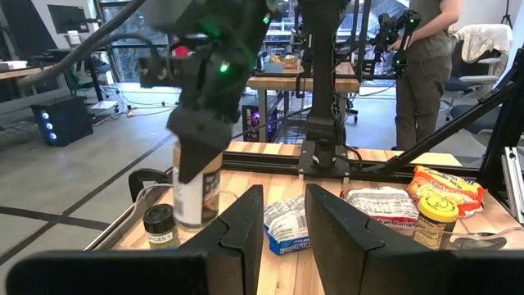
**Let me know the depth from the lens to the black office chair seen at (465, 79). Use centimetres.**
277.4 cm

